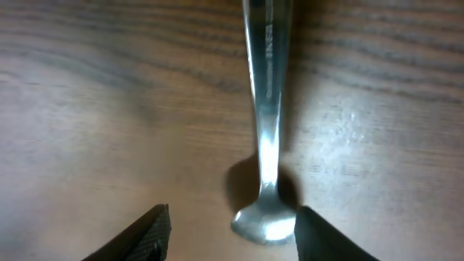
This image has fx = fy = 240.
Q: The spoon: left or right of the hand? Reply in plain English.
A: Should be right.
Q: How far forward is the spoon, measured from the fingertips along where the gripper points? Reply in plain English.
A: 1.8cm more.
